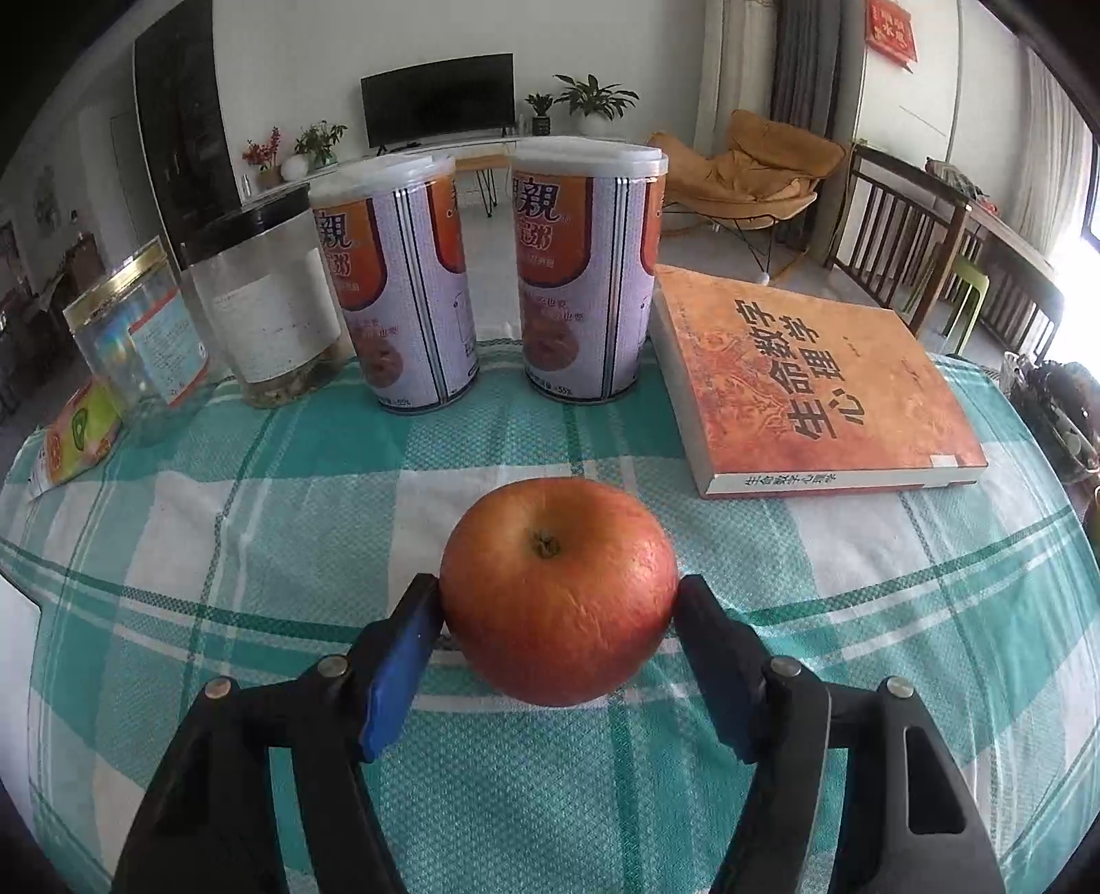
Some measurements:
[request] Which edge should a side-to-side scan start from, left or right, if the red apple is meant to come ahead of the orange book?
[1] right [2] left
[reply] 2
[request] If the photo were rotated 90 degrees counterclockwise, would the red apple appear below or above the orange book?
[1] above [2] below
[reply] 2
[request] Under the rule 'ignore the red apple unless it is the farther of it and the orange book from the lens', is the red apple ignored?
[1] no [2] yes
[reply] 2
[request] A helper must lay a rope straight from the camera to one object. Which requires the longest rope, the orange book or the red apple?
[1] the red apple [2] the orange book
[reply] 2
